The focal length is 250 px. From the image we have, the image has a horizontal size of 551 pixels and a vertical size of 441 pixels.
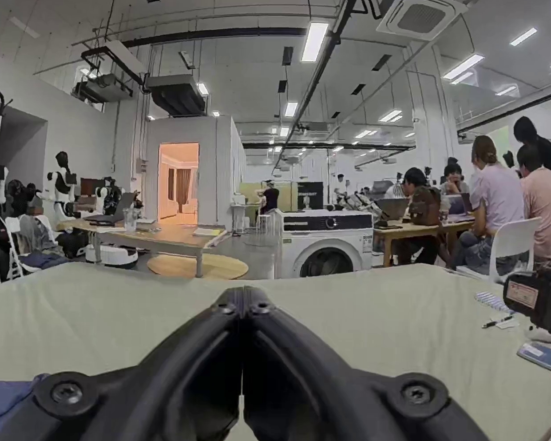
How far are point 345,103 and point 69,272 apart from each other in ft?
31.174

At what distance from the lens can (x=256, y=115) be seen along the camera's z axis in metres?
8.008

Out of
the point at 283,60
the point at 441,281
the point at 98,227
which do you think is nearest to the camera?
the point at 441,281

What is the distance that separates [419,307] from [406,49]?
25.513 feet

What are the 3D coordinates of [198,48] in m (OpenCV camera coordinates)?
(-2.036, -4.730, 5.640)

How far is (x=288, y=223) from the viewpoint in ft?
4.949

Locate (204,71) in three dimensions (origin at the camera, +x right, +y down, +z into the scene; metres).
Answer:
(-2.182, -4.702, 6.829)

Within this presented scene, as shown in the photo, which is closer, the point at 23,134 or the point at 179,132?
the point at 23,134

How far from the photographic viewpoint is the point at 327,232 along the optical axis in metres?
1.519

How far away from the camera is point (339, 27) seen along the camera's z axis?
10.518 ft

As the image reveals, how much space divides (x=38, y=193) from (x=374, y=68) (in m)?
9.373

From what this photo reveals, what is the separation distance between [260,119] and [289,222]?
291.18 inches

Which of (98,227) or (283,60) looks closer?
(98,227)

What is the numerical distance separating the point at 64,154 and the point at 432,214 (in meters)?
4.321

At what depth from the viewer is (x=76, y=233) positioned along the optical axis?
8.996 feet

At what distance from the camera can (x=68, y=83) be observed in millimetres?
3977

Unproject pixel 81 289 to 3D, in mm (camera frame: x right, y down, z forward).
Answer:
(-713, 298, 752)

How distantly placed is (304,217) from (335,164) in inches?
285.31

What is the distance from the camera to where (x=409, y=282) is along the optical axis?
3.366 ft

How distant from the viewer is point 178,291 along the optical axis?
0.949 m

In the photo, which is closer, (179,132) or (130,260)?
(130,260)

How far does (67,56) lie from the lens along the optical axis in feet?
12.503

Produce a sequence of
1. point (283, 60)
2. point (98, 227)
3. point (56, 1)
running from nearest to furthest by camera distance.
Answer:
point (98, 227)
point (56, 1)
point (283, 60)
